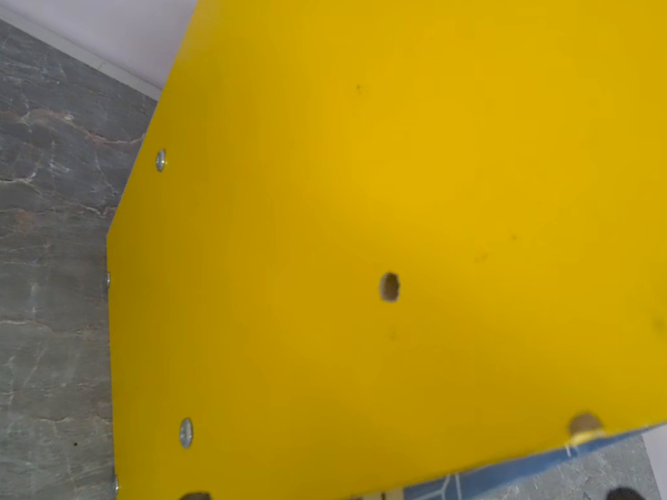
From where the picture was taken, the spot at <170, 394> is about 20.7 centimeters away.
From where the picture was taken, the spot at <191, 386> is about 18.5 centimeters away.
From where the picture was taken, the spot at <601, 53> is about 5.9 centimeters away.
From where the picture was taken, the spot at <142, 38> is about 43.9 centimeters away.
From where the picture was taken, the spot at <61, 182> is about 35.6 centimeters away.
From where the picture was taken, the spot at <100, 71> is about 42.3 centimeters away.
